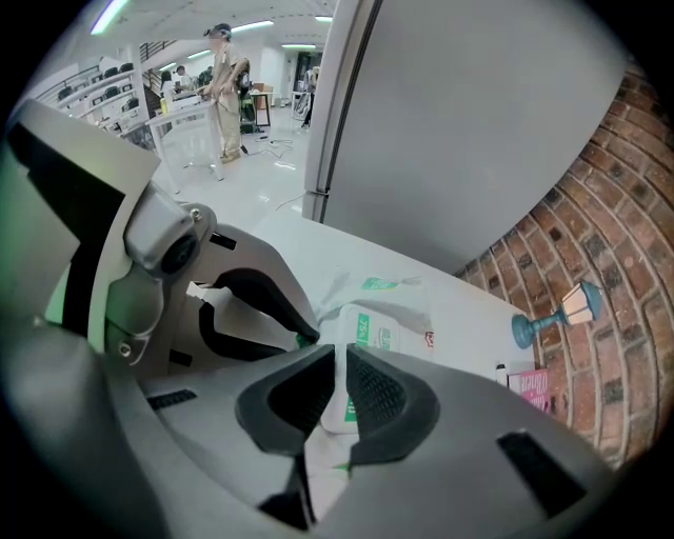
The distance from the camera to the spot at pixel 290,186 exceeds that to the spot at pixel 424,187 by 122.0cm.
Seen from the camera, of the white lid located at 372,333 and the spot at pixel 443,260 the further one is the spot at pixel 443,260.
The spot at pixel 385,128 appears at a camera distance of 23.2cm.
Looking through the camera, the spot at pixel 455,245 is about 40.1cm away.
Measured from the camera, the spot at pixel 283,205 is 136.5cm away.
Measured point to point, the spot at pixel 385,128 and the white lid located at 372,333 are 33.3cm apart.
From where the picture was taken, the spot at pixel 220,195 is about 130.6cm away.
